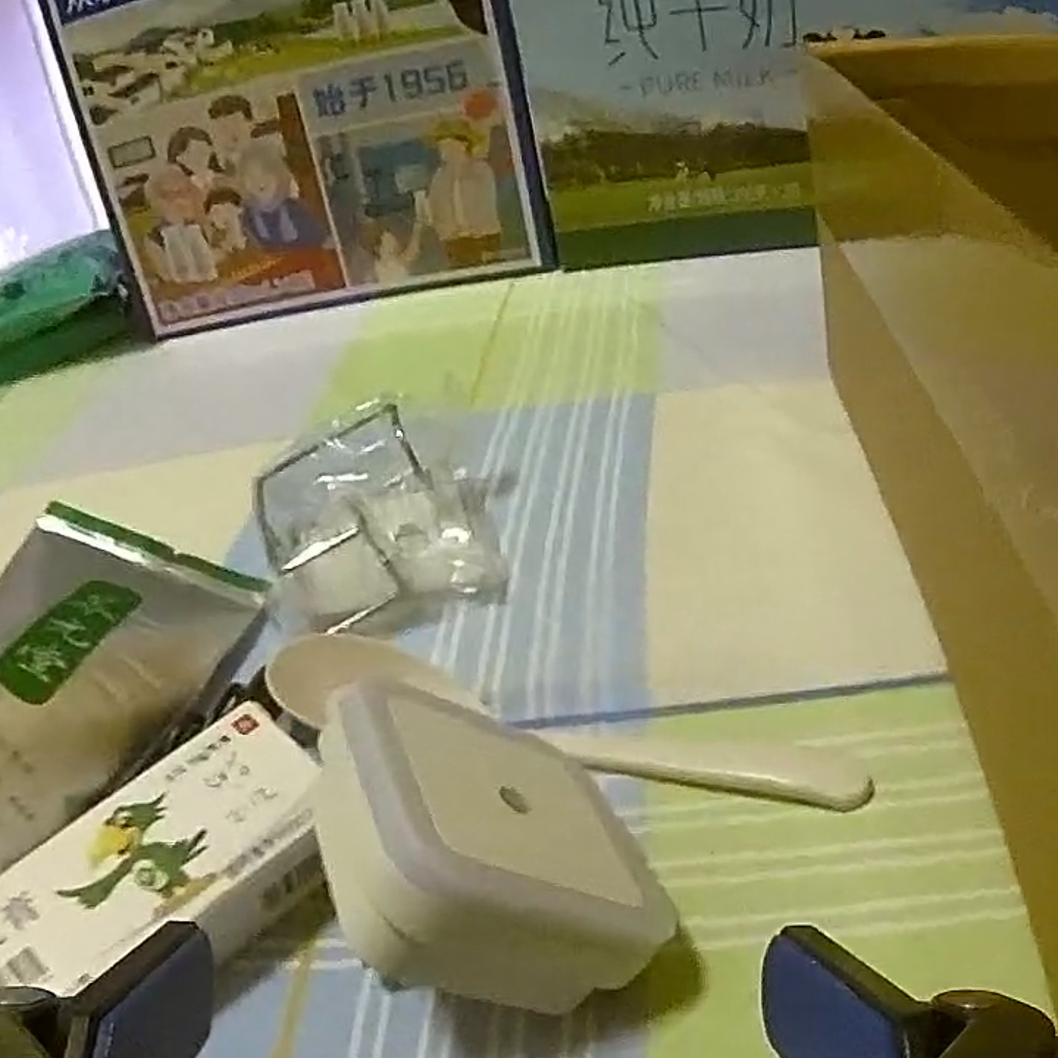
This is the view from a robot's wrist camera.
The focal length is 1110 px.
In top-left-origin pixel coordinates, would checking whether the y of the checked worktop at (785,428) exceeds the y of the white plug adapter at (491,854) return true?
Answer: no
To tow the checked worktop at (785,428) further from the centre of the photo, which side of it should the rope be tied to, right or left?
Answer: right
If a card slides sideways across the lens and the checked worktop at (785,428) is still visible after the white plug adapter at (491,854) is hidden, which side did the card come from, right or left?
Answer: left
